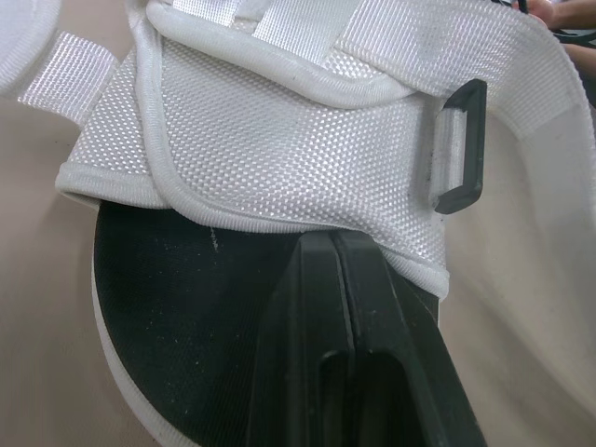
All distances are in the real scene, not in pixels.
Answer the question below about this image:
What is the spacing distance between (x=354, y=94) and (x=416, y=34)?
25mm

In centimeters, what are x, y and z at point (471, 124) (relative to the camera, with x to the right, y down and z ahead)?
(4.3, -2.5, 9.1)

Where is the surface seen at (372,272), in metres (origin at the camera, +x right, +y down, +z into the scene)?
(0.013, 0.009, 0.067)

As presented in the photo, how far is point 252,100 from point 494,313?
107mm

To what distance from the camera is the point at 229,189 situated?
0.294 feet

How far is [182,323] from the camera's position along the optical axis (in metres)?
0.087

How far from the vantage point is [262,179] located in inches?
3.54

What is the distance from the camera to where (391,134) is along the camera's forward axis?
0.332 feet

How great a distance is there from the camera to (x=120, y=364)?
0.280 feet

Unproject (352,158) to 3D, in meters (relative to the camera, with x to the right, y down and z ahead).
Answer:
(0.014, -0.017, 0.095)

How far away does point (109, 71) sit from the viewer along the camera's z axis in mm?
103

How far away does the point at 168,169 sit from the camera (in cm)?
9.3

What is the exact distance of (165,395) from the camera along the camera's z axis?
80mm

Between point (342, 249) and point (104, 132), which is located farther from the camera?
point (104, 132)

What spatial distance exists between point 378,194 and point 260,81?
0.044m

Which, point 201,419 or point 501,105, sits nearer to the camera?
point 201,419

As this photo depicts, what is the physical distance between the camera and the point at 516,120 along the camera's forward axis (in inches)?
4.34

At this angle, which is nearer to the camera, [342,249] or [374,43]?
[342,249]

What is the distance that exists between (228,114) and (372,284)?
60mm

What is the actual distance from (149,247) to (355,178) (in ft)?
0.187

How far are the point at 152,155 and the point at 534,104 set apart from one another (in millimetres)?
108
